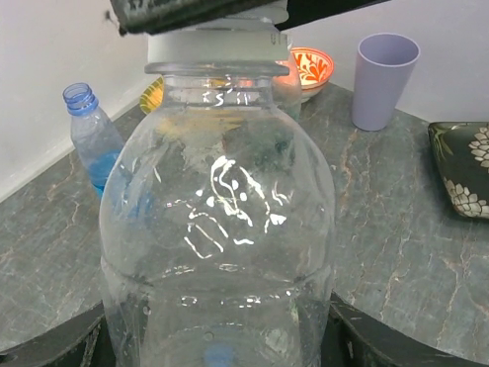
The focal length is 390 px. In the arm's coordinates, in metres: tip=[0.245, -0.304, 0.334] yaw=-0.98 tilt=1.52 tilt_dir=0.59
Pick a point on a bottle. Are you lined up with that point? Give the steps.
Bottle: at (99, 144)
Going straight down, the gripper lands at: (224, 286)
Offset right in the image ≈ -0.157 m
Offset up in the image ≈ 0.270 m
Image right, in the arm's axes = (cos(yaw), sin(yaw)) = (cos(-0.98), sin(-0.98)) = (0.557, -0.830)
Image up, in the arm's axes = (-sin(yaw), cos(yaw)) = (0.830, 0.557)
Move = offset right × image right + offset up × image up = -0.157 × (0.557, -0.830) + 0.270 × (0.830, 0.557) = (0.137, 0.281) m
New position = tip + move = (0.245, -0.304) + (0.137, 0.281) = (0.382, -0.023) m
Distance to move = √(0.137² + 0.281²) = 0.313 m
Lined up (within 0.02 m)? 0.313 ≥ 0.02, so no
